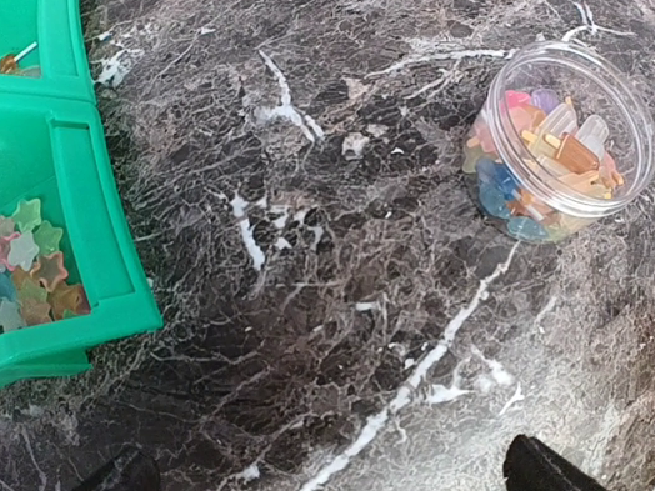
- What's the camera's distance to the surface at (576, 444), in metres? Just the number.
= 0.178
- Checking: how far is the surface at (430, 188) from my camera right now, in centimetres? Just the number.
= 21.2
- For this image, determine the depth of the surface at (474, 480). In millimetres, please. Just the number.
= 175
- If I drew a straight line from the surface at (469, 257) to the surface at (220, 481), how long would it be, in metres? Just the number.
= 0.160
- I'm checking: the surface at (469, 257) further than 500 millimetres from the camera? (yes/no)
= No.
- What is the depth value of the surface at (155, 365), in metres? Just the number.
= 0.188
